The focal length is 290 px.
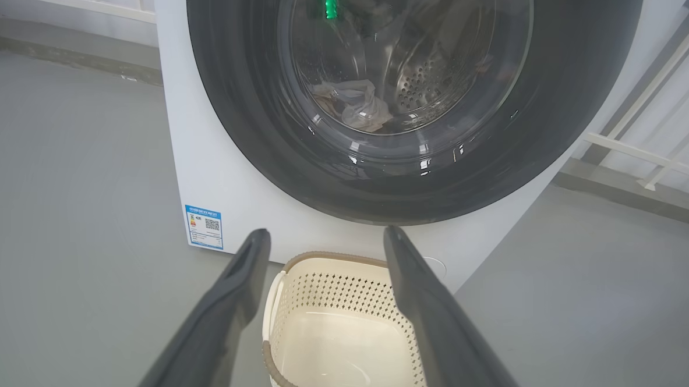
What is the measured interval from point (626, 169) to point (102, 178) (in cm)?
196.9

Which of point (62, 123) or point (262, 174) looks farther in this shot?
point (62, 123)

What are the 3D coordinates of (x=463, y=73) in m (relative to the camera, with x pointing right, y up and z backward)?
(0.149, 0.150, -0.355)

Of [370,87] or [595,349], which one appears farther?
[595,349]

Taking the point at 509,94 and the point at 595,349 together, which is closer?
the point at 509,94

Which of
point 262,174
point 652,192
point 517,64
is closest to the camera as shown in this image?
point 517,64

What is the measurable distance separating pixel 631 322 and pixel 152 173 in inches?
49.42

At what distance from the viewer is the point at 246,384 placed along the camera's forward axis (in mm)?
423

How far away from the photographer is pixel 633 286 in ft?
2.658

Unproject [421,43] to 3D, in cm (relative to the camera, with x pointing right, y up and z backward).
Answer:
(9.4, 18.3, -34.3)

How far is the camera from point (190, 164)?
436 mm

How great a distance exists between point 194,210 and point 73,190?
36.8 centimetres

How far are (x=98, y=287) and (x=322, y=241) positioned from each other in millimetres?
396

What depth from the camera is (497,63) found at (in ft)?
1.092

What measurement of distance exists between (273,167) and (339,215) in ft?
0.402

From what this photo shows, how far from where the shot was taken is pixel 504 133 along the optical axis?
357mm

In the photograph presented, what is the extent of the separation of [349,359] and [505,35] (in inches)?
20.45

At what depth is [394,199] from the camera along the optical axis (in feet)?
1.330

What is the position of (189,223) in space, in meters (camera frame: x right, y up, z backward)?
(-0.286, -0.056, -0.519)

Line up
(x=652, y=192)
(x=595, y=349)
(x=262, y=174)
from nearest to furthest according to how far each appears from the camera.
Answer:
(x=262, y=174), (x=595, y=349), (x=652, y=192)

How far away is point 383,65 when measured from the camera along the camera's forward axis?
1.189 feet

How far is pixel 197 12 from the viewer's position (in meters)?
0.285

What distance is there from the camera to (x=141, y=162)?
732 millimetres
